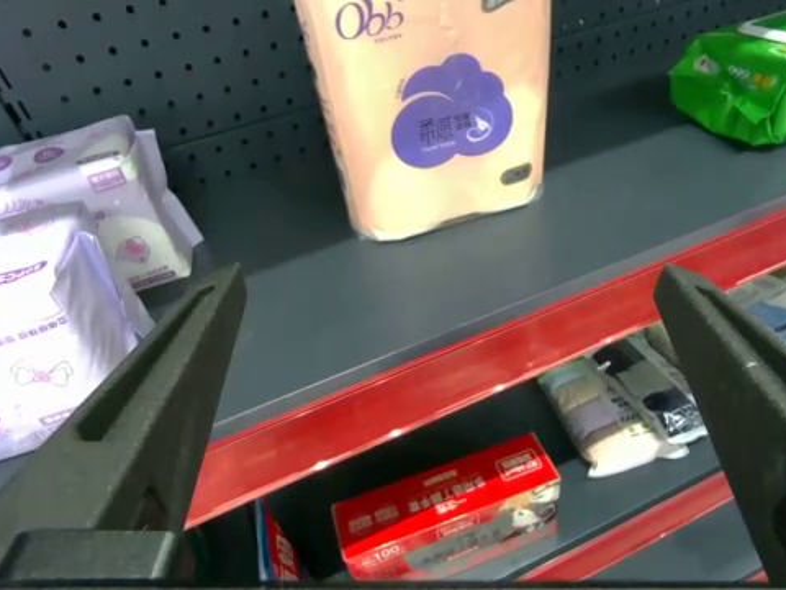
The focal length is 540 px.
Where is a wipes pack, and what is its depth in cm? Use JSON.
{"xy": [431, 66], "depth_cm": 33.9}
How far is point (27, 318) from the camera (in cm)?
25.9
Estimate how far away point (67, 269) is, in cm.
26.8
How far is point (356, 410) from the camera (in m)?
0.316
